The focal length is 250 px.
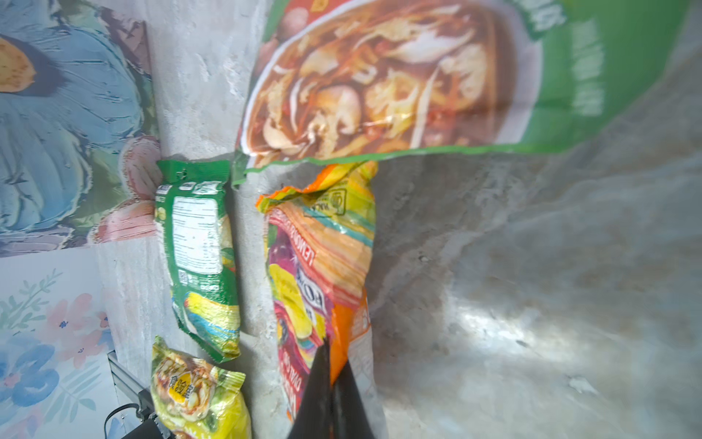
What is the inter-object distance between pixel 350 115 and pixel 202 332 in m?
0.226

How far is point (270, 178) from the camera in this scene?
0.597ft

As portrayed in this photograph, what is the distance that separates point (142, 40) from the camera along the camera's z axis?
24.5 centimetres

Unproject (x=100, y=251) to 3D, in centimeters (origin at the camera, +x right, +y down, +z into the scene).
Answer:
(-44.0, 5.5, 46.8)

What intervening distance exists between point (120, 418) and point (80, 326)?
209 mm

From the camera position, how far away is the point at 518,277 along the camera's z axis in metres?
0.107

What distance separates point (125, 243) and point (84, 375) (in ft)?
1.317

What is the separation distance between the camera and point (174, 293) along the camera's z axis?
0.237 metres

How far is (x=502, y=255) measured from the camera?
10.8 centimetres

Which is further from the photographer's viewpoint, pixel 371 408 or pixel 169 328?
pixel 169 328

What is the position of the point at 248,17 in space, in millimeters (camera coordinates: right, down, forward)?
(-57, -130, 168)

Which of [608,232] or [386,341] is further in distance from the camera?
[386,341]

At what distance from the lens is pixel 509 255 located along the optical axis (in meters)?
0.107

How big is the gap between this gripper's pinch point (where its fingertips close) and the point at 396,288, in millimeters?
60

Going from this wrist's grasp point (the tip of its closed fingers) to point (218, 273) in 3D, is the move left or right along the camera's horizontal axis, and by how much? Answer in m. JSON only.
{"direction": "left", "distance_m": 0.092}

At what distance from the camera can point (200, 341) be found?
0.235 metres

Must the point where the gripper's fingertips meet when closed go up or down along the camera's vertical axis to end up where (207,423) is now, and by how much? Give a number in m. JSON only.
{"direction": "down", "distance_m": 0.117}

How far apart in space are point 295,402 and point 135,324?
457mm

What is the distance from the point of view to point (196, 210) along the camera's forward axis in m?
0.197

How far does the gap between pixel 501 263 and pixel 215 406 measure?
24.5cm

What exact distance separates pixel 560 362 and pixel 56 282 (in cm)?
79.3

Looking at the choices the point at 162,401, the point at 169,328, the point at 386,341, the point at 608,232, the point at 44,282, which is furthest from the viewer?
the point at 44,282

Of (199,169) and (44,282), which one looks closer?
(199,169)

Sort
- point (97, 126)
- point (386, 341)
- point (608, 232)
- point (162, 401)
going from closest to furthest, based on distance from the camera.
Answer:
point (608, 232) → point (386, 341) → point (97, 126) → point (162, 401)

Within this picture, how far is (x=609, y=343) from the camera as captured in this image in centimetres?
9.4

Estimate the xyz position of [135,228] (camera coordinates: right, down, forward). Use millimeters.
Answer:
(-201, 8, 251)

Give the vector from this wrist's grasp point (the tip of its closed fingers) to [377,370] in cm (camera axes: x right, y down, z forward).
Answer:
(2.9, 3.8, 6.0)
